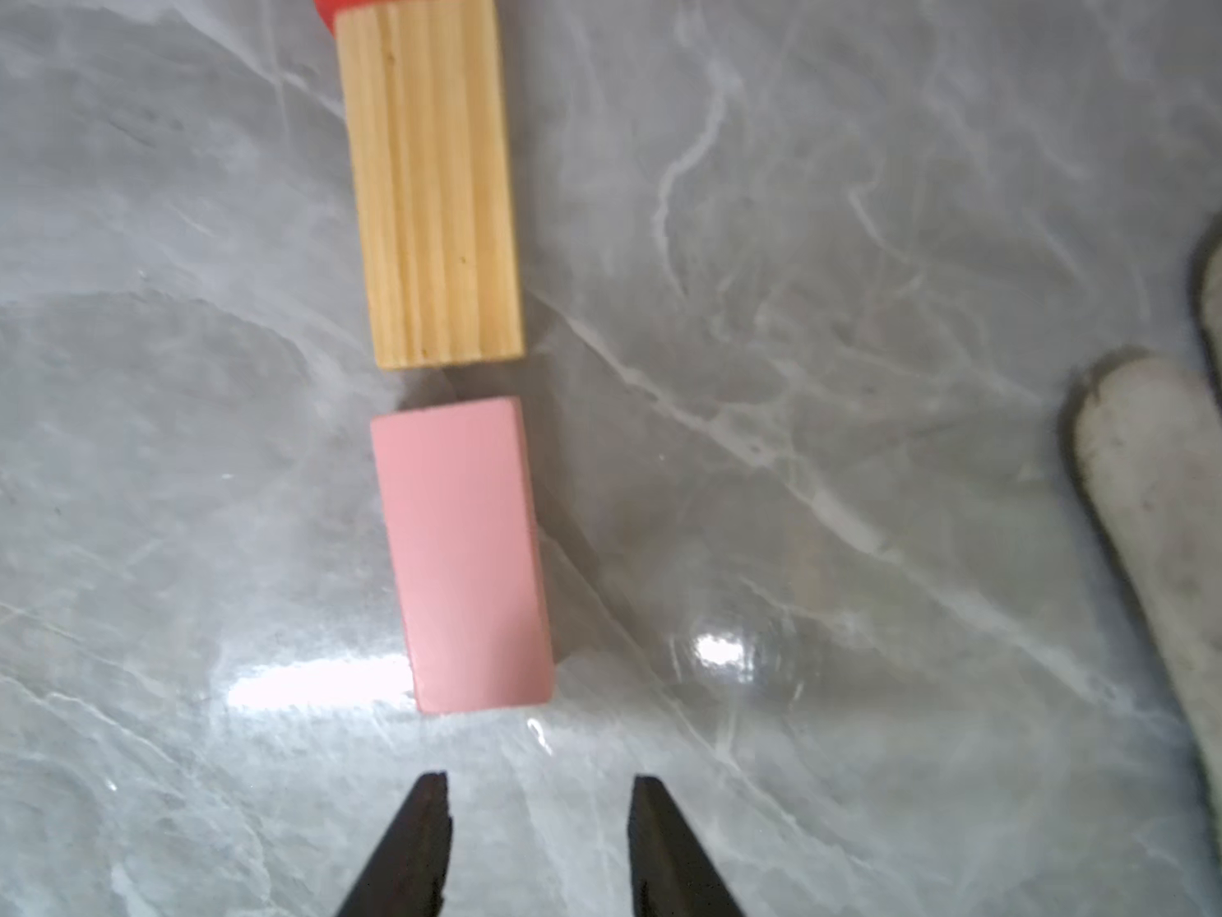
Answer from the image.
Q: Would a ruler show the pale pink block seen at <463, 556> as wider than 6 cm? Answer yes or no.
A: No
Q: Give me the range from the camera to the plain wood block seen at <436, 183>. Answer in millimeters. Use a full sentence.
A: In this image, the depth of the plain wood block seen at <436, 183> is roughly 103 mm.
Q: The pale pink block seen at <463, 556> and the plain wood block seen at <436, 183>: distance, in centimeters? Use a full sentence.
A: The distance of the pale pink block seen at <463, 556> from the plain wood block seen at <436, 183> is about 6.7 cm.
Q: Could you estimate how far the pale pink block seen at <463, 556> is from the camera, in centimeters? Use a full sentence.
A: The pale pink block seen at <463, 556> sits 11.4 cm from the camera.
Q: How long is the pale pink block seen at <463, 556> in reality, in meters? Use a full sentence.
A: A ruler laid along the pale pink block seen at <463, 556> would read about 0.060 m.
